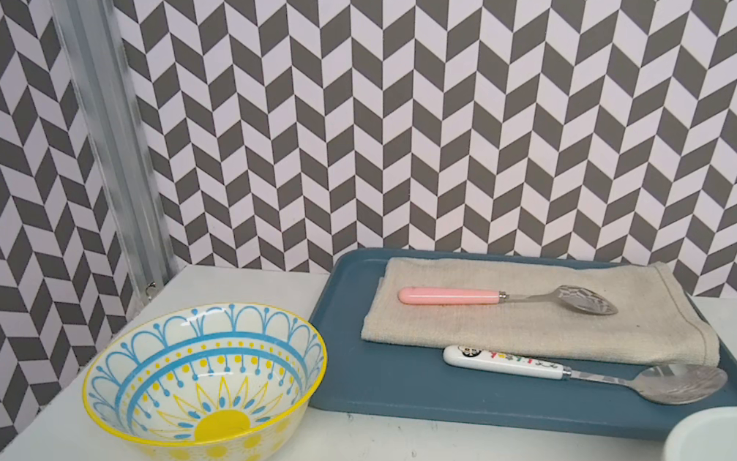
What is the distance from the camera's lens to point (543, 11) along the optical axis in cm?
42.2

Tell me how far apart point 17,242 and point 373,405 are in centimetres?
29.4

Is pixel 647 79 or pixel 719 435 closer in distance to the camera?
pixel 719 435

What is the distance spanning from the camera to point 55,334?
0.41 m

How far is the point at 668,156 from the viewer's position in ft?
1.47

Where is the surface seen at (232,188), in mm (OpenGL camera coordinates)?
(-134, 34, -499)

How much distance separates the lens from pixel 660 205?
0.46m

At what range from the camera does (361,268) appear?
491 millimetres

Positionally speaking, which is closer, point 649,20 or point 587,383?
point 587,383

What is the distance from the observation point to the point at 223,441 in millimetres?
233

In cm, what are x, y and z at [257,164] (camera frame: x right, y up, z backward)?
(-10.5, 5.4, -48.8)

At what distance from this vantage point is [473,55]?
0.44 metres

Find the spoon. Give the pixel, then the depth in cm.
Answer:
(543, 369), 32.6 cm

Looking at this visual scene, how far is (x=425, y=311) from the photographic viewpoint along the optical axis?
39.8 centimetres

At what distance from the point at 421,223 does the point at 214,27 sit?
242mm

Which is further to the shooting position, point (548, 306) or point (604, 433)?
point (548, 306)

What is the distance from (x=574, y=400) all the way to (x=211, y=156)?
1.229 ft

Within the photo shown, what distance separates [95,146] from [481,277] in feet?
1.22
